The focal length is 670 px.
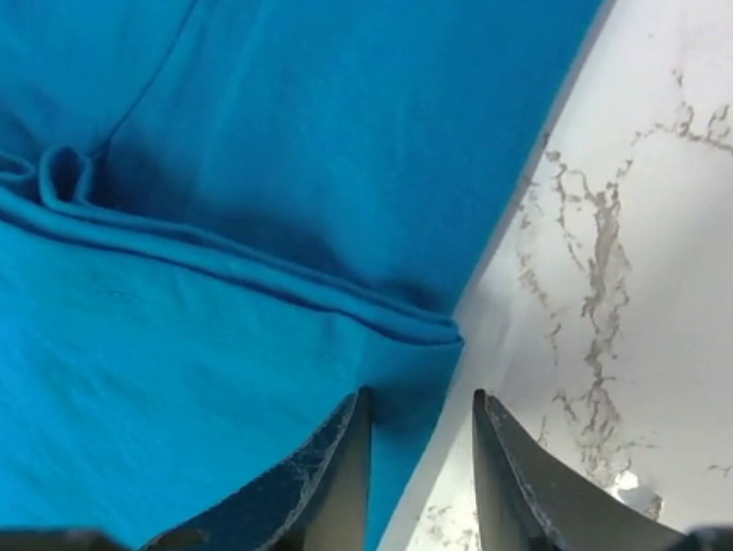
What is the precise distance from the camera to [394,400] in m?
0.155

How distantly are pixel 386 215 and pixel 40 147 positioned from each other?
0.094 m

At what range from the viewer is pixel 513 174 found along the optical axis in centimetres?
13.7

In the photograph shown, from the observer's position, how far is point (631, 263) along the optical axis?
131 mm

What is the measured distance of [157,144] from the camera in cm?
16.6

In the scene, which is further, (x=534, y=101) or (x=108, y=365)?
(x=108, y=365)

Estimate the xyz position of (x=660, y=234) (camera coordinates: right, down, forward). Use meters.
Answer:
(0.058, -0.008, 0.127)

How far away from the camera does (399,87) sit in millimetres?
139

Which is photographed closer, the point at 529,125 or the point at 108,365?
the point at 529,125

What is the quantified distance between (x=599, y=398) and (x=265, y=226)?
0.085 metres

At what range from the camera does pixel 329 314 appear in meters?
0.151

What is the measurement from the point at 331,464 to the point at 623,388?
0.228ft

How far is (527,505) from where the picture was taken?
0.273ft

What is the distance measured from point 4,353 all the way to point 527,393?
0.155 m

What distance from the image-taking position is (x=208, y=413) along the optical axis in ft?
0.582

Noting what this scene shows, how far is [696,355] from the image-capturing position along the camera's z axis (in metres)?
0.128

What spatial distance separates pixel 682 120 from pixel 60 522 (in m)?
0.217

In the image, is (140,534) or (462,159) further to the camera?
(140,534)

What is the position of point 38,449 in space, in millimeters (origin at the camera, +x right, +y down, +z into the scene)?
(-102, 55, 214)

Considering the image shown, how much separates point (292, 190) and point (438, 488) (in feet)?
0.265

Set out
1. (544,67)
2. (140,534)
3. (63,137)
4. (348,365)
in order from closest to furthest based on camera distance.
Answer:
(544,67) → (348,365) → (63,137) → (140,534)

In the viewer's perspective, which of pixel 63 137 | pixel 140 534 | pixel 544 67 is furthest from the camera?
pixel 140 534

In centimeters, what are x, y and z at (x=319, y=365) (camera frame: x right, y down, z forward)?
(-1.1, 2.1, 15.8)
